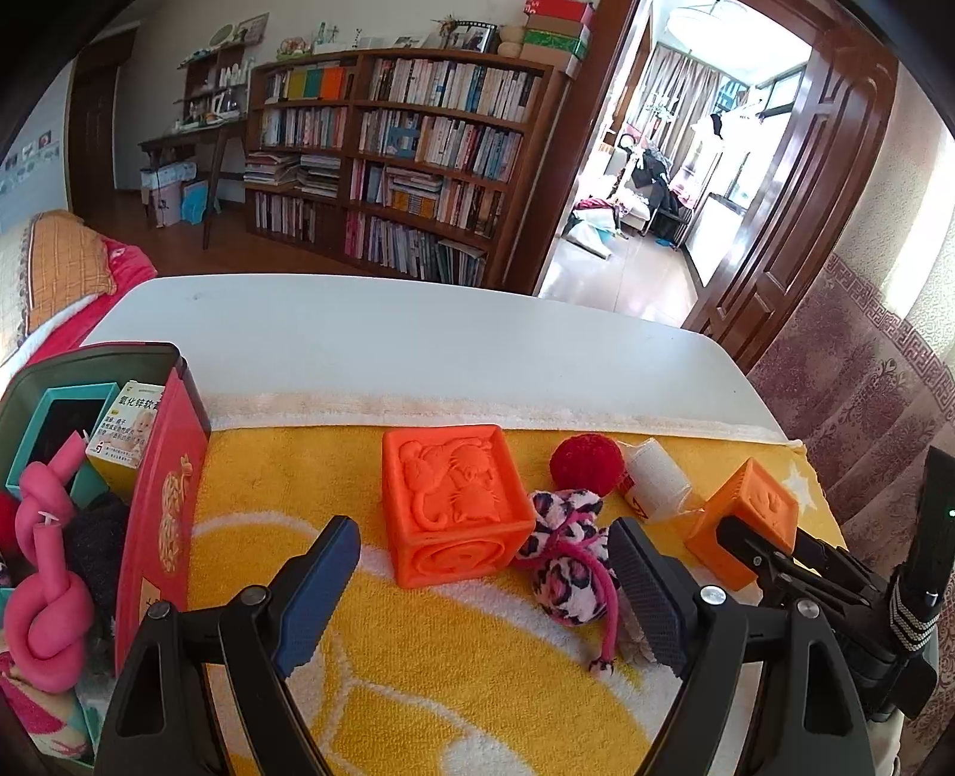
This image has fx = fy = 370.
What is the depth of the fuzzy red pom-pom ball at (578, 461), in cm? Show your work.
Actual size ≈ 4.2 cm
Opposite edges: (551, 457), (624, 470)
Size in pixels = √((624 - 551)² + (470 - 457)²) = 74 px
Depth = focal length · actual size / size in pixels = 370 · 4.2 / 74 = 21.0 cm
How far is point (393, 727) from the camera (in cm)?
10.9
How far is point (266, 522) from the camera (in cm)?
15.7
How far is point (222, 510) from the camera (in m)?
0.15
